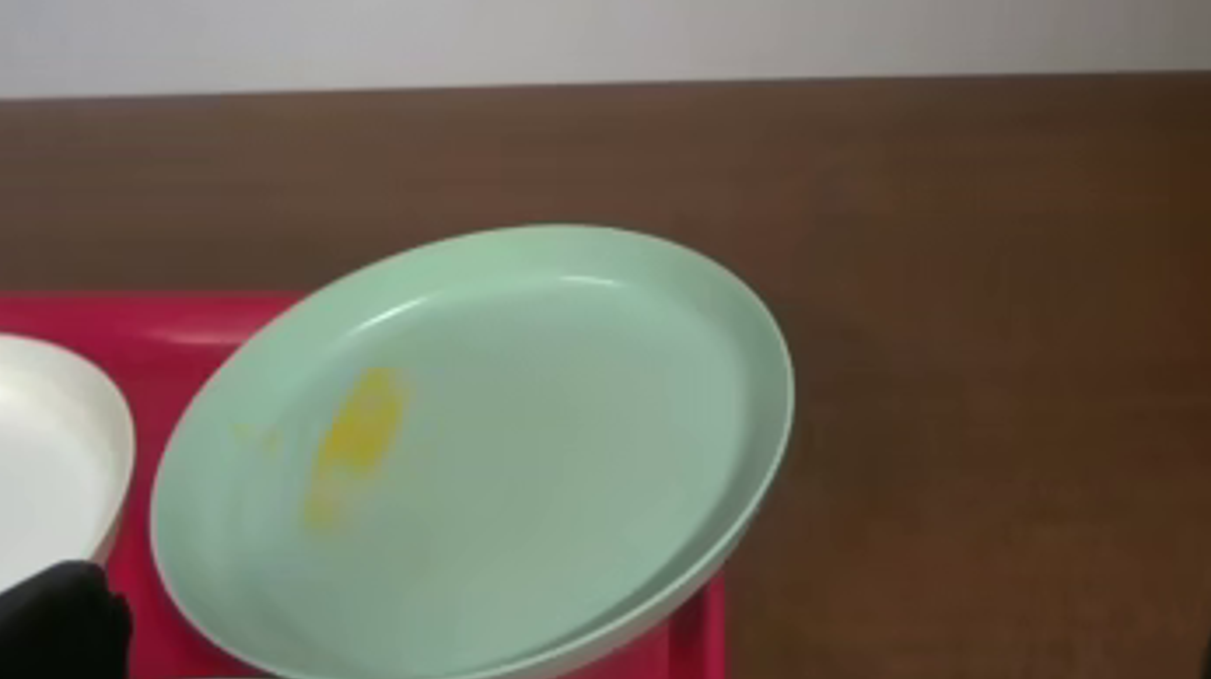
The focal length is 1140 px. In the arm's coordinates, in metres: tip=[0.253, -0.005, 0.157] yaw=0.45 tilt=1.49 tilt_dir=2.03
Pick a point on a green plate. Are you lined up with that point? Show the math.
Green plate: pixel (470, 460)
Spot straight below the gripper: below the picture
Gap right in the picture: about -0.064 m
Gap up in the picture: about 0.200 m
Picture right, in the arm's axes = (cos(yaw), sin(yaw)) = (cos(0.45), sin(0.45)) = (0.900, 0.435)
Picture up, in the arm's axes = (-sin(yaw), cos(yaw)) = (-0.435, 0.900)
Move = gap right * picture right + gap up * picture up = -0.064 * (0.900, 0.435) + 0.200 * (-0.435, 0.900) = (-0.145, 0.152) m
Target = tip + move = (0.253, -0.005) + (-0.145, 0.152) = (0.108, 0.147) m
Length of the move = sqrt((-0.145)^2 + 0.152^2) = 0.210 m
Lined up (within 0.02 m)? 0.210 >= 0.02, so no
